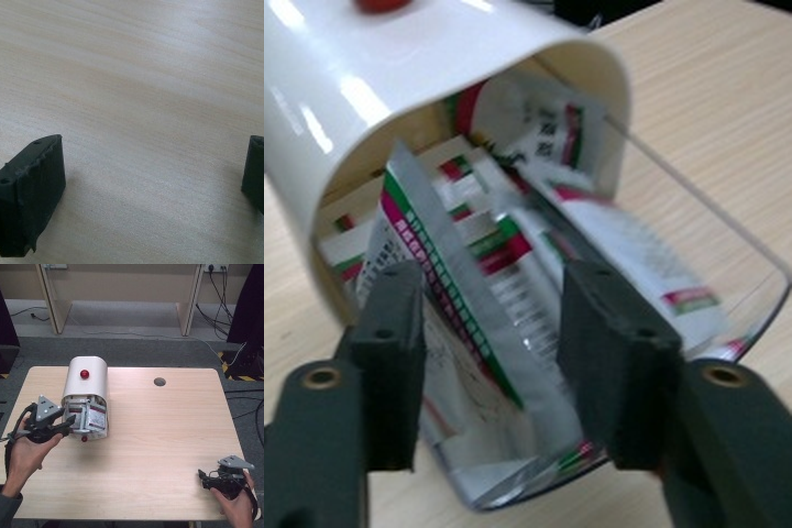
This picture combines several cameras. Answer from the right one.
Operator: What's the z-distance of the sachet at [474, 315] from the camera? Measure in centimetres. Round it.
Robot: 10 centimetres
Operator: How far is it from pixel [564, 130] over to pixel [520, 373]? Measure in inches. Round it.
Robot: 5 inches
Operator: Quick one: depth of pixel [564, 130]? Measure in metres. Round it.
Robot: 0.20 metres
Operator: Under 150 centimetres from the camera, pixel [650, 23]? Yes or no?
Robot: Yes
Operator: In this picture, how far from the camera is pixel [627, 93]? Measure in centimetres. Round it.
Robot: 18 centimetres
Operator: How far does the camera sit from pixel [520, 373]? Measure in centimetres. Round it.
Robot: 10 centimetres
